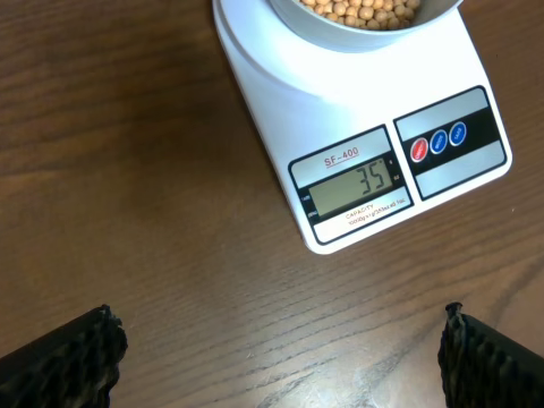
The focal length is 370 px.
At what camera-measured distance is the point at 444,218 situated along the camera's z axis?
0.817 feet

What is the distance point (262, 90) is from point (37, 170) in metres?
0.147

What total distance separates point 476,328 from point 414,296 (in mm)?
167

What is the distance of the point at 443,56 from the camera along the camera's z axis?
0.231 meters

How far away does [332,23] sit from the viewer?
160 millimetres

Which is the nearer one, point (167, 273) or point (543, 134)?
point (167, 273)

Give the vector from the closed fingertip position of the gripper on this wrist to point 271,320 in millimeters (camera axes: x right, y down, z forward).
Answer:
(-3, 41, 140)

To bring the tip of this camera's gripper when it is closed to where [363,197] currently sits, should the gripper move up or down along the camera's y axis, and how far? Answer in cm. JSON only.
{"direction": "up", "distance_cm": 3.8}

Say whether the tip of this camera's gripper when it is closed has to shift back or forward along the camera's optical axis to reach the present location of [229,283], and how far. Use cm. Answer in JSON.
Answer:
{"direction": "forward", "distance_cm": 14.0}

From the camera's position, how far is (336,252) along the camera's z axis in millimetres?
242

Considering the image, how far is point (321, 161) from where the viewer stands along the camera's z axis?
0.223 m

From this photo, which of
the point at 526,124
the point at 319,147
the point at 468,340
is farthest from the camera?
the point at 526,124

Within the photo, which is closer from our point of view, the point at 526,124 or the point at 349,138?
the point at 349,138

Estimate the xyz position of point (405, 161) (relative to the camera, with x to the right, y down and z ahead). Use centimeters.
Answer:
(8.4, -2.7, 23.0)

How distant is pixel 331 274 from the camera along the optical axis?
24.0cm

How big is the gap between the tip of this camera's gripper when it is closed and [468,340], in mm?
46

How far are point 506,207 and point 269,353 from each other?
0.630 ft

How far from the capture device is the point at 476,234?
0.821 ft

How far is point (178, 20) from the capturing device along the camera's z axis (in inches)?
9.56

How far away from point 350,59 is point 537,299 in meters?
0.212

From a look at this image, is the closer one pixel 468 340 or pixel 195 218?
pixel 468 340

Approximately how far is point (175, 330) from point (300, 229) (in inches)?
3.95

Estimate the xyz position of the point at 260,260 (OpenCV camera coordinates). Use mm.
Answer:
(-8, 36, 237)

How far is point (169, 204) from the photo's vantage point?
0.771 feet

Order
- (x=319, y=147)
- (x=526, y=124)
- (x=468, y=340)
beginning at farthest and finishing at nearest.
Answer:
(x=526, y=124) → (x=319, y=147) → (x=468, y=340)

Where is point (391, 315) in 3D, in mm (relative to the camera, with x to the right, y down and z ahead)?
(80, 74, 242)

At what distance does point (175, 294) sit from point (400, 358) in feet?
0.503
